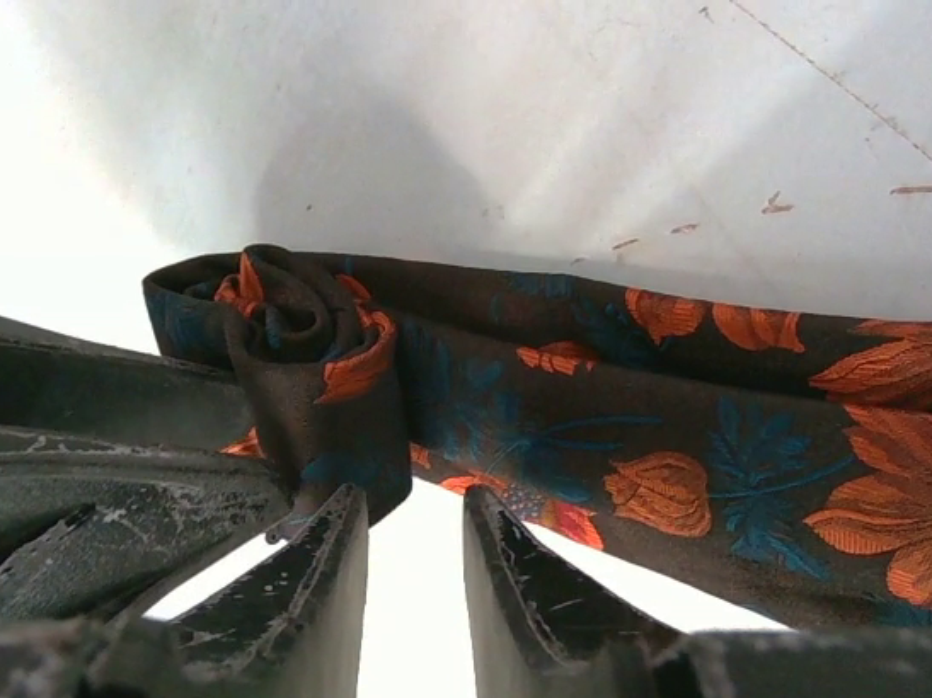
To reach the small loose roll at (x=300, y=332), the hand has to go left.
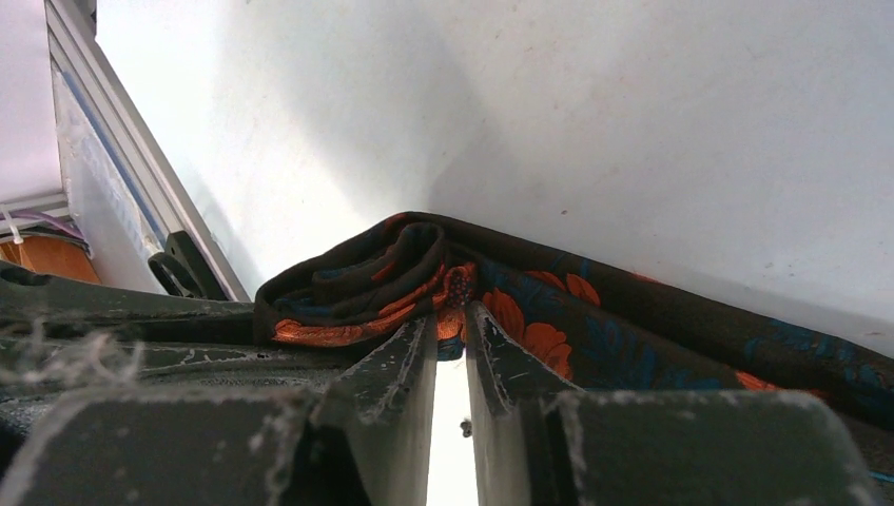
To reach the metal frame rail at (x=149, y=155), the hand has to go left.
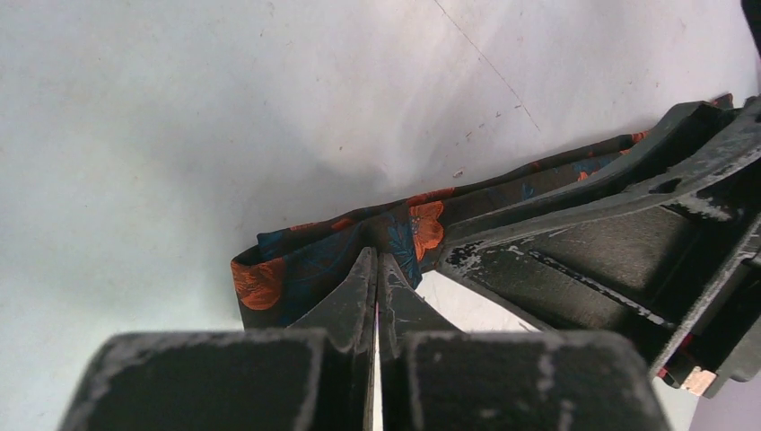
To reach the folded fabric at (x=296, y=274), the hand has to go left.
